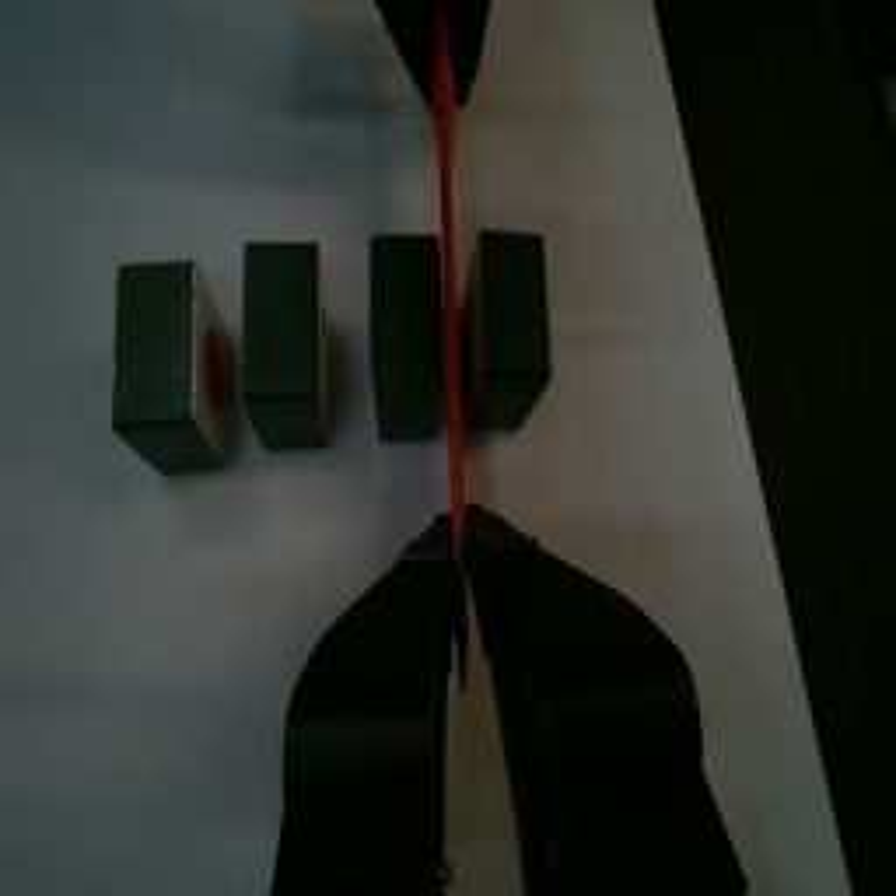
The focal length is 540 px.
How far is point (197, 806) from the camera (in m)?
0.145
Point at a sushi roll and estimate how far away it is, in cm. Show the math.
Pixel: (288, 344)
Endpoints: (243, 346), (323, 346)
Span in the image = 323 - 243 = 80 px
Actual span ≈ 2.0 cm
Distance from the camera = focal length * actual span / span in the image = 540 * 2.0 / 80 = 13.5 cm
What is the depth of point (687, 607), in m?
0.171
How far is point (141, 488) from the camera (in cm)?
16.1
